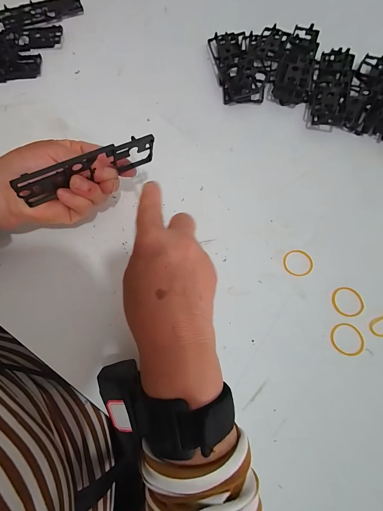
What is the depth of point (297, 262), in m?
0.261
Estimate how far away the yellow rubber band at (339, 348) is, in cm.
24.0
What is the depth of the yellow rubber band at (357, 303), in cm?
25.0
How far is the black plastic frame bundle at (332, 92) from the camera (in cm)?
32.6
